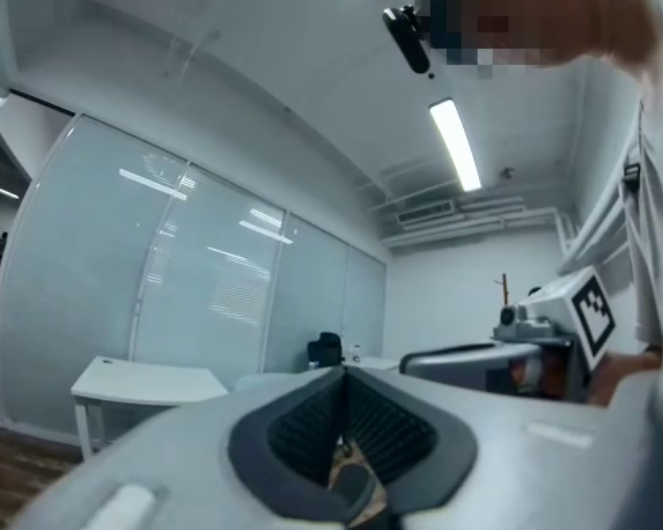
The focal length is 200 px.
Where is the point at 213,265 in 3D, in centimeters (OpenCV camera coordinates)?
(-116.0, 0.3, 184.1)

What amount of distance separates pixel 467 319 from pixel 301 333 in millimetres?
2624

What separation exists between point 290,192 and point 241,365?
2137 mm

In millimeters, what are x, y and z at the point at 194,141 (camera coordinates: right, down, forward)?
(-1413, -1286, 1697)

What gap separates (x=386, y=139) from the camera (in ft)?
8.141

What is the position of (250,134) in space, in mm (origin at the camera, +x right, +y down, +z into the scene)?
(-979, -1598, 2165)

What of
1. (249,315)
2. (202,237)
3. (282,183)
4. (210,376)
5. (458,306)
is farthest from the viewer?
(458,306)

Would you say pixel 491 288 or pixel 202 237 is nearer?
pixel 202 237

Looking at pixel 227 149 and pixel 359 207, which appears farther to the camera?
pixel 359 207

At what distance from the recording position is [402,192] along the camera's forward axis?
342.9 cm

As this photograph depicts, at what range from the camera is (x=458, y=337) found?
290.8cm

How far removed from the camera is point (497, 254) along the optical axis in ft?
9.321

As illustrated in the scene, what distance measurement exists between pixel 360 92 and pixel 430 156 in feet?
4.380

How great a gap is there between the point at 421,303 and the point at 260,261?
9.233ft

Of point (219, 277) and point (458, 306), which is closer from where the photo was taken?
point (219, 277)

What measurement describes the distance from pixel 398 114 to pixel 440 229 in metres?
1.880

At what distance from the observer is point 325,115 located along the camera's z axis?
2.264 meters

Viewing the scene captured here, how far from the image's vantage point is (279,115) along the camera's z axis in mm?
2452

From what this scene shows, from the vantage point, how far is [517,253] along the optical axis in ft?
8.614

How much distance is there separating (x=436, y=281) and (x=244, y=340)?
3175 millimetres

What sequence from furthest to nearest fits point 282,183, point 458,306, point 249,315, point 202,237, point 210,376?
point 458,306 → point 282,183 → point 249,315 → point 202,237 → point 210,376

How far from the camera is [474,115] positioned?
1.744 metres

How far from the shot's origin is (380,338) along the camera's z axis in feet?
12.110
